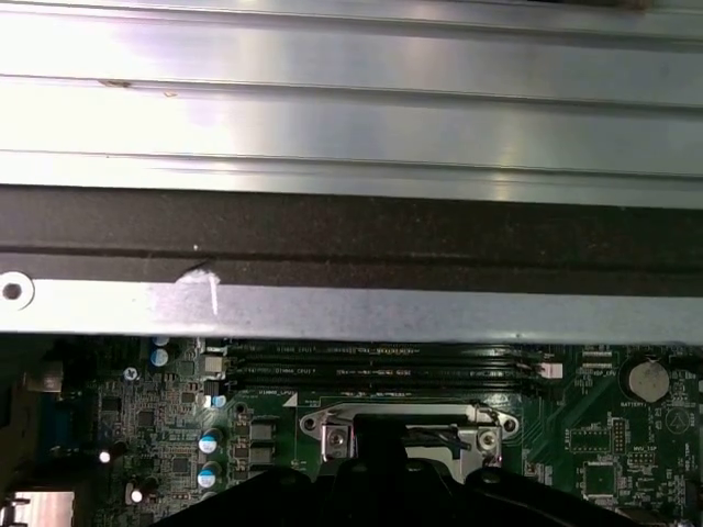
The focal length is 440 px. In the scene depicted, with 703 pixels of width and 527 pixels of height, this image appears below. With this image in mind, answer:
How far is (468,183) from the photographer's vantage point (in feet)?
0.787

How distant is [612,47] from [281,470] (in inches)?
10.68

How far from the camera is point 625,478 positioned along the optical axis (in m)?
0.207

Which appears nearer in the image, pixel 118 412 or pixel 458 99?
pixel 118 412

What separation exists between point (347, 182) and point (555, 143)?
11.7 centimetres

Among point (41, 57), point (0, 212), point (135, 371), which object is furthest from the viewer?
point (41, 57)

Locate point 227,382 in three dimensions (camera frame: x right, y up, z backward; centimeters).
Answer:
(-5.4, -5.0, -19.0)

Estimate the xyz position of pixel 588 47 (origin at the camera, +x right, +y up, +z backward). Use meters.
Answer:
(0.132, 0.123, -0.239)

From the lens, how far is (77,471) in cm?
18.1

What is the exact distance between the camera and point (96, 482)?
18.5cm

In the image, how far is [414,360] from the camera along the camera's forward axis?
203 millimetres

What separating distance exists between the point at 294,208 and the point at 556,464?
210 mm

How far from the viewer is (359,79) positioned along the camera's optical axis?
235 mm

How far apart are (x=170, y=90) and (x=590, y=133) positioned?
0.231 metres

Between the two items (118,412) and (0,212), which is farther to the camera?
(118,412)

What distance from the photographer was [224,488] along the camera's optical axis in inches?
7.76

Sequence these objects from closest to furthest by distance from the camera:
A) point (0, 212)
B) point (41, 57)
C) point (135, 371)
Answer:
point (0, 212) < point (135, 371) < point (41, 57)

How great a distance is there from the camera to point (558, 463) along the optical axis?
0.674 feet

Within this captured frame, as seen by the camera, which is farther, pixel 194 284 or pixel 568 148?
pixel 568 148

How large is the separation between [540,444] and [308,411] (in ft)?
0.368

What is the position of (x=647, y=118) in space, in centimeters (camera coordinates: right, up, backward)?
(16.5, 8.4, -23.9)

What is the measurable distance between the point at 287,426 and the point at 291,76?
180 millimetres

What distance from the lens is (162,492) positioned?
0.196 meters
